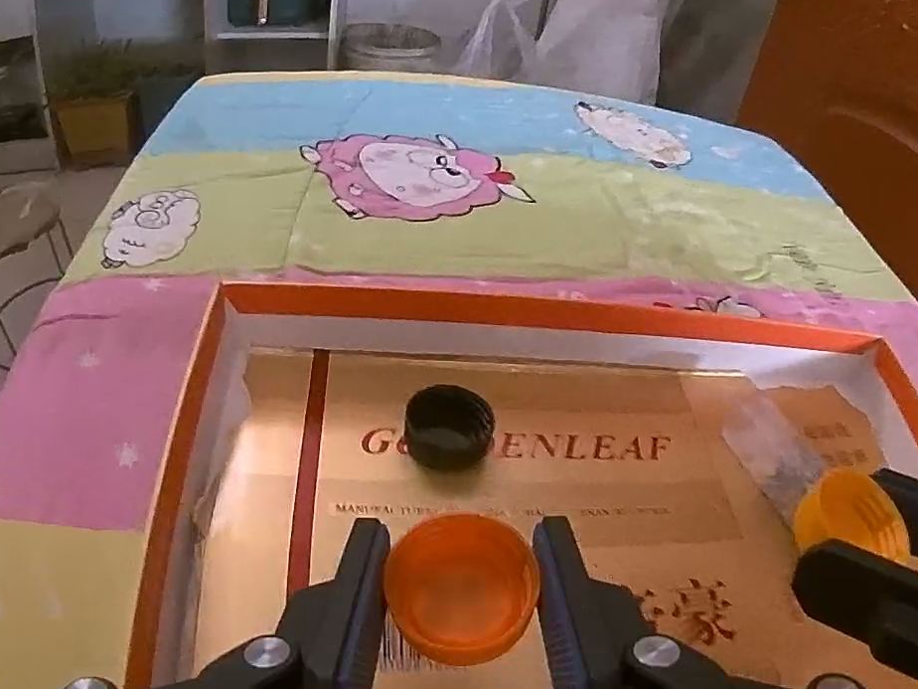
A horizontal line sweeps down the photo from the top edge. Which of the orange bottle cap @ (460, 592) or the stool @ (9, 224) does it touch first?
Answer:
the stool
Stretching a string straight from the camera to each, which of the orange bottle cap @ (460, 592) or the stool @ (9, 224) needs more string?
Answer:
the stool
From the camera's view, would pushing the black cap @ (449, 427) on its left side make it slide toward the stool @ (9, 224)?
Answer:
no
If the robot must leave behind whichever item appears nearer the bottom of the photo, which of the black cap @ (449, 427) or the orange bottle cap @ (460, 592) does it take?
Answer:
the black cap
